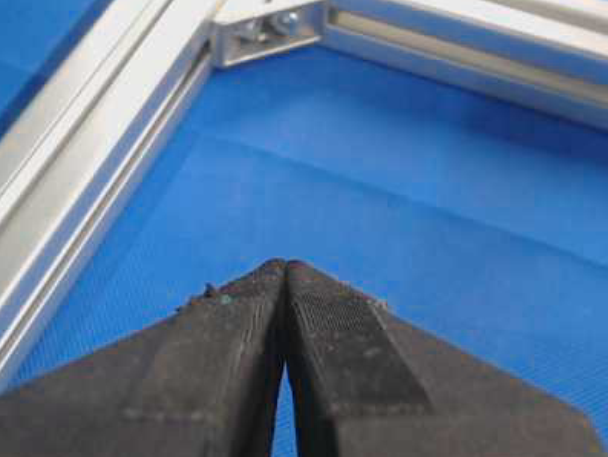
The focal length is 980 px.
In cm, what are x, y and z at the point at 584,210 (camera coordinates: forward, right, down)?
(29.2, 8.3, -0.5)

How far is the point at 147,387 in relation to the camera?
8.4 centimetres

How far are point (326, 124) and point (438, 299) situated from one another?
0.236 ft

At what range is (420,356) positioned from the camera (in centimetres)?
9.4

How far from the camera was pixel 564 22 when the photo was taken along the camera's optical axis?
1.022ft

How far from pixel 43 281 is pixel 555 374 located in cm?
13.5

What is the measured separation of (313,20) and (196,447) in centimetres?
26.2

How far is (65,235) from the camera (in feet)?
0.830

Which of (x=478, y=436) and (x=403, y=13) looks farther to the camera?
(x=403, y=13)

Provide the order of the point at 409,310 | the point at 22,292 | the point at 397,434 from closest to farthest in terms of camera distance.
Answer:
the point at 397,434, the point at 22,292, the point at 409,310

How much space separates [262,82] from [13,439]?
0.254m

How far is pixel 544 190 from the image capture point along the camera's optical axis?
296 mm

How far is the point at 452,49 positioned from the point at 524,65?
0.023 m

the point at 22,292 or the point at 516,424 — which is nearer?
the point at 516,424

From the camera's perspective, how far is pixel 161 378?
0.285 feet

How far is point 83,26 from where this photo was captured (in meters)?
0.329

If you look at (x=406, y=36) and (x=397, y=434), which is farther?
(x=406, y=36)

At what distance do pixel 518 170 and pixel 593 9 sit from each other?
0.056 m

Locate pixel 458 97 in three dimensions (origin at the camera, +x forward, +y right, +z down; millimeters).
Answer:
(320, 50, -43)

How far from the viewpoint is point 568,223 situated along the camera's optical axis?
0.947 ft

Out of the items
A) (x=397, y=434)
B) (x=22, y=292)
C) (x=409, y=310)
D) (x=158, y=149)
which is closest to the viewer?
(x=397, y=434)

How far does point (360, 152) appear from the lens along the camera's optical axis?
0.301 m

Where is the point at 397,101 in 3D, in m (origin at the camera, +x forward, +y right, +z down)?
(0.317, 0.030, -0.041)
